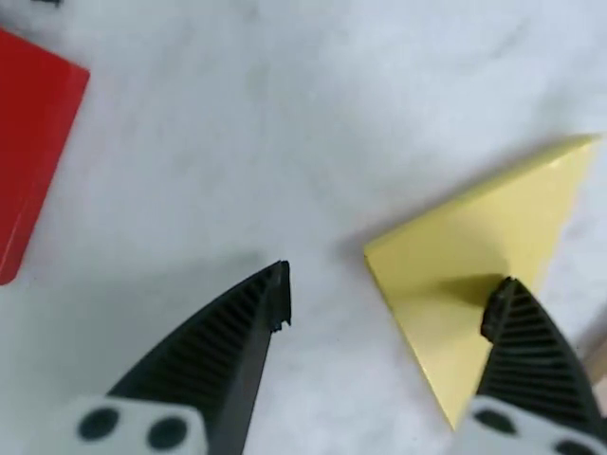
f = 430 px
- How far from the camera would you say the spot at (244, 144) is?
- 126 millimeters
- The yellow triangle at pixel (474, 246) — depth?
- 125 millimeters
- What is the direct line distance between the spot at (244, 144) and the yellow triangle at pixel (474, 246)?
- 74 millimeters
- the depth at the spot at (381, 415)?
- 134 millimeters
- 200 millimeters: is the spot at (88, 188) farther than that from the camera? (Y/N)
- N
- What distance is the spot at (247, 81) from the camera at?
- 123 millimeters
